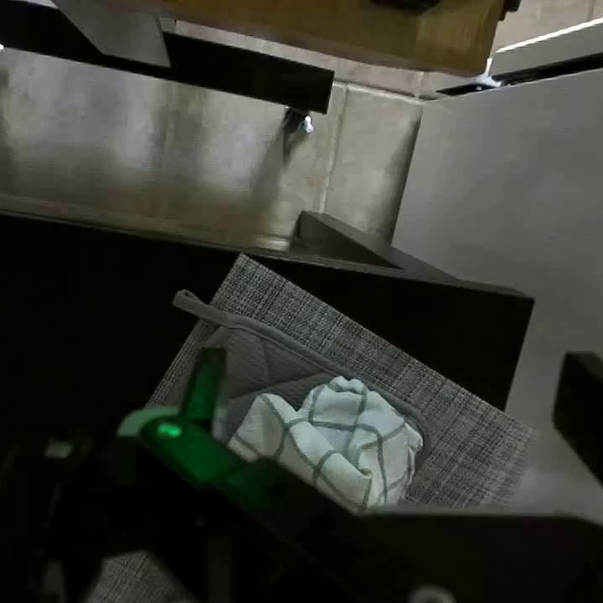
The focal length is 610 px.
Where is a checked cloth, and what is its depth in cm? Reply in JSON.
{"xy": [353, 445], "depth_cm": 41.9}
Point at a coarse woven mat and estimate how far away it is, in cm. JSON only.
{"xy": [311, 322], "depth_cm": 47.0}
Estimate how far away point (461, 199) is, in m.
0.971
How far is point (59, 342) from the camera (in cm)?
45.0
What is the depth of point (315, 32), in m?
0.439
